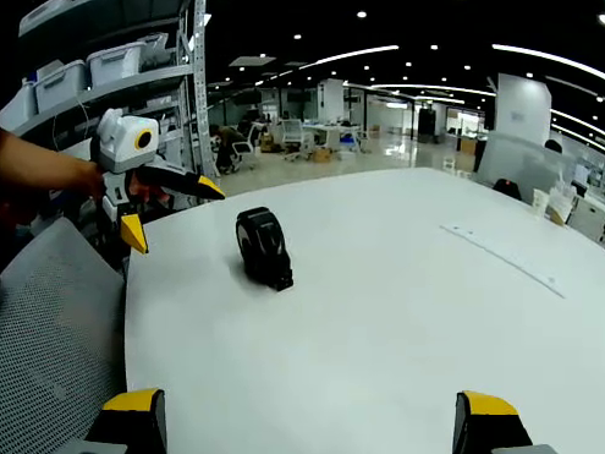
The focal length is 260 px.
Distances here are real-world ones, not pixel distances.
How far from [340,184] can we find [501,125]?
501.4cm

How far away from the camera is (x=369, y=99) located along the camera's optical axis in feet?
17.14

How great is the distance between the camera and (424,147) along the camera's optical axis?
16.414 feet

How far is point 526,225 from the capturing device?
507 mm

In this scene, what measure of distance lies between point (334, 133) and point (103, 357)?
4.99 meters

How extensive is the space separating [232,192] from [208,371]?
3077 mm

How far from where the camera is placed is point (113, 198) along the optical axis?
239mm

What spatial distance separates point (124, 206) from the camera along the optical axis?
241 mm

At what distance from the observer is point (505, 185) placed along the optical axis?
828 millimetres

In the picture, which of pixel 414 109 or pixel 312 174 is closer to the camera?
pixel 312 174

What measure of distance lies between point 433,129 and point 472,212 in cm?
539.9

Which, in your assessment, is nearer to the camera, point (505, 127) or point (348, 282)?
point (348, 282)

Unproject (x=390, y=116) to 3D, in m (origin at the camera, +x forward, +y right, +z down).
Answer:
(5.190, 1.905, -2.516)

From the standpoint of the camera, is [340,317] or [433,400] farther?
[340,317]

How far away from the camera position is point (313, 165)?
4146 millimetres

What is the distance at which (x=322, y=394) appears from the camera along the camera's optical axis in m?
0.18

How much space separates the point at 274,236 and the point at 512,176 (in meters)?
1.09

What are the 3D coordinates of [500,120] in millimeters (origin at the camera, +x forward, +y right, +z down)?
(3590, 3694, -2237)

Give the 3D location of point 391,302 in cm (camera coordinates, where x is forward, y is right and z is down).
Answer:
(28.1, 10.5, 8.7)

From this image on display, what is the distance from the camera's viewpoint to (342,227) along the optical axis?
1.556 ft

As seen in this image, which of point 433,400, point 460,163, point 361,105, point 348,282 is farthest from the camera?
point 361,105

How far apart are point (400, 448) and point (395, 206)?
0.51 m

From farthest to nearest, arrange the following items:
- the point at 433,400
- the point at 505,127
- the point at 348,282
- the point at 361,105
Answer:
1. the point at 361,105
2. the point at 505,127
3. the point at 348,282
4. the point at 433,400
